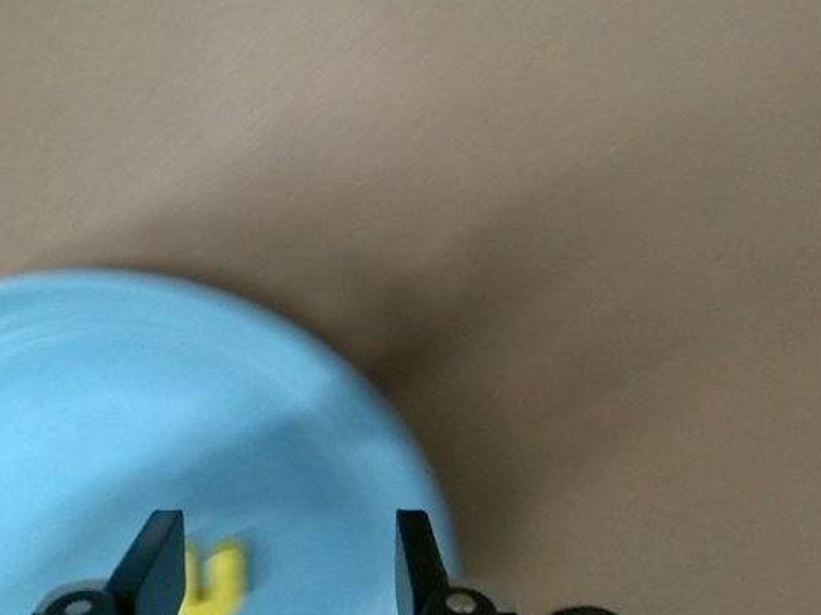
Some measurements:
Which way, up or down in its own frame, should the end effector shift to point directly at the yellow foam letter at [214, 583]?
down
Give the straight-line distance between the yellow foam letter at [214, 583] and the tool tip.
2.0 in
